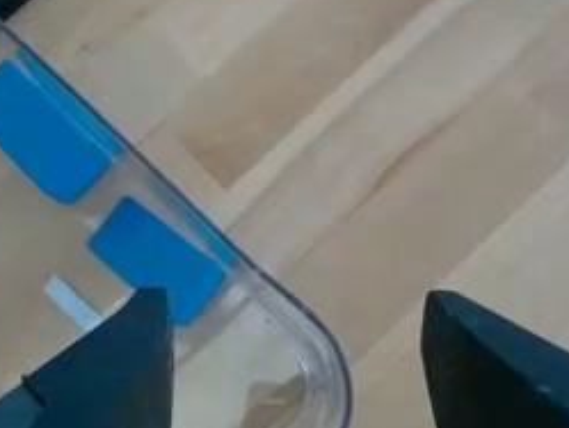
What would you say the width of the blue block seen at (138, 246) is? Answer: 2.9 cm
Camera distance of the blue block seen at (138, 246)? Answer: 33.3 cm
